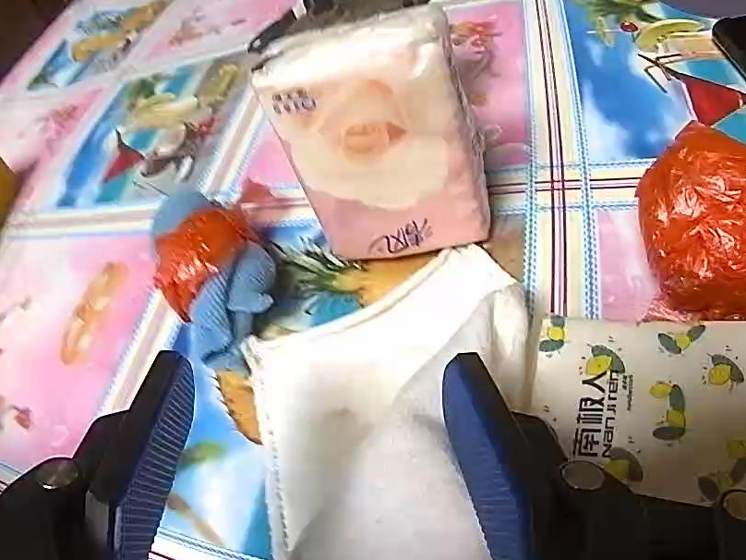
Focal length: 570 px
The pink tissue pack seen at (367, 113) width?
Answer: Around 2.2 inches
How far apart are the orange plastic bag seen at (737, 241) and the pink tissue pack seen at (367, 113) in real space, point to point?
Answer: Around 4.2 inches
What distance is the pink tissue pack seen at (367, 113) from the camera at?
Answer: Around 6.0 inches
